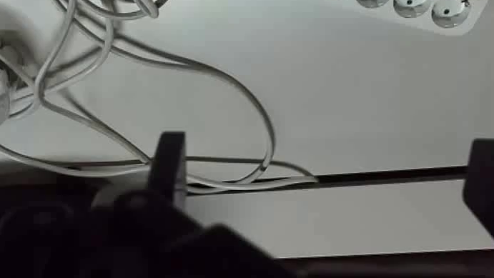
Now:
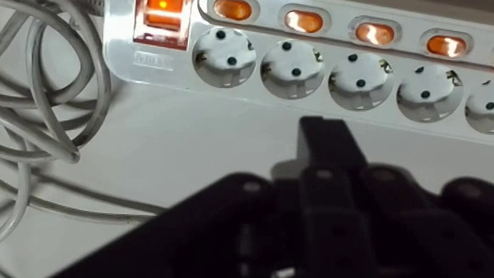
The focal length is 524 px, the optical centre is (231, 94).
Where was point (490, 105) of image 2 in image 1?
[409, 1]
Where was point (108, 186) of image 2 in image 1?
[161, 44]
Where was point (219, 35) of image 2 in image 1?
out of view
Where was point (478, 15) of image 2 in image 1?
out of view
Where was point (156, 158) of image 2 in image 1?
[197, 25]
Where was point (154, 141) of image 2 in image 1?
[196, 13]
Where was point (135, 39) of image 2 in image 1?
out of view
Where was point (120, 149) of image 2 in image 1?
[173, 17]
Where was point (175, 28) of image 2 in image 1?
out of view
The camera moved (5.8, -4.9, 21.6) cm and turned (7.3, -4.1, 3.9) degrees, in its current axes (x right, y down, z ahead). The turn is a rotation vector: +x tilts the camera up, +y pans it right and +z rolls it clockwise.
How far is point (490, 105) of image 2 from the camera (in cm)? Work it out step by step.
Match in image 1: (409, 1)
Lens distortion: small
Without the rotation = (409, 1) rotated by (-7.3, 4.1, -3.9) degrees = (444, 54)
Parallax in y = 54 - 105 = -51 px
Pixels from centre = 54 - 94 = -40 px
Depth = (focal length * move down - pixels from centre * move ahead) / parallax = (524 * (-4.9) - (-40) * 21.6) / (-51) = (-2567.6 - (-864)) / (-51) = -1703.6 / (-51) = 33.4 cm
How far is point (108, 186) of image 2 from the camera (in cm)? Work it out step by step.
Match in image 1: (161, 44)
Lens distortion: small
Without the rotation = (161, 44) rotated by (-7.3, 4.1, -3.9) degrees = (198, 115)
Parallax in x = 198 - 108 = 90 px
Pixels from centre = 198 - 231 = -33 px
Depth = (focal length * move right - pixels from centre * move ahead) / parallax = (524 * 5.8 - (-33) * 21.6) / 90 = (3039.2 - (-712.8)) / 90 = 3752 / 90 = 41.7 cm
